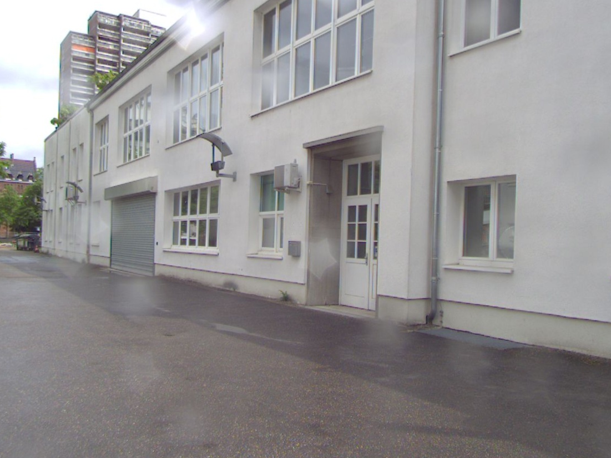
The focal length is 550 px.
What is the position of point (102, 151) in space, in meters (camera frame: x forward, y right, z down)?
(28.08, -10.72, -3.99)

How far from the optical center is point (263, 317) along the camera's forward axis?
9938 millimetres

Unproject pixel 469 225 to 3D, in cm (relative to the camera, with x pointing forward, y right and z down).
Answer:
(1468, 422, -8)

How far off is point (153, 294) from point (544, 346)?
8380mm

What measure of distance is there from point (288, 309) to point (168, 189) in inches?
426

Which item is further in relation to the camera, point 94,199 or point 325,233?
point 94,199

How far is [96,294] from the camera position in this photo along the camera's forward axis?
12.4 metres

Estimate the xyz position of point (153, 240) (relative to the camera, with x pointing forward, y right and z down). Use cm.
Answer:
(2054, -587, 43)

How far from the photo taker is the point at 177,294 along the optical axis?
12.7 m

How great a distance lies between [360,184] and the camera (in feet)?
44.4

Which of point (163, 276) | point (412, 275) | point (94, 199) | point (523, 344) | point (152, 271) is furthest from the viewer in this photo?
point (94, 199)

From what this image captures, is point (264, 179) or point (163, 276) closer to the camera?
point (264, 179)

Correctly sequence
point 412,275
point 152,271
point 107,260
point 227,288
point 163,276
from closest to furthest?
point 412,275 < point 227,288 < point 163,276 < point 152,271 < point 107,260

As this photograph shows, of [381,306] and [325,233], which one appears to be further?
[325,233]

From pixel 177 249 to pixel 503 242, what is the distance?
1154 cm

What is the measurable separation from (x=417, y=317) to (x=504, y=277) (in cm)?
182

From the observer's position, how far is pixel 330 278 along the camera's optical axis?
1270cm

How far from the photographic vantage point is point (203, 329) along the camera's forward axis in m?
17.4

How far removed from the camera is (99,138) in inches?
1133

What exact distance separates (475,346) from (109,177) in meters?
21.1

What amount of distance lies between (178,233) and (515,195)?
13.2 metres

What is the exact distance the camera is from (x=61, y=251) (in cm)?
3418

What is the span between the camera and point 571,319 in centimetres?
807
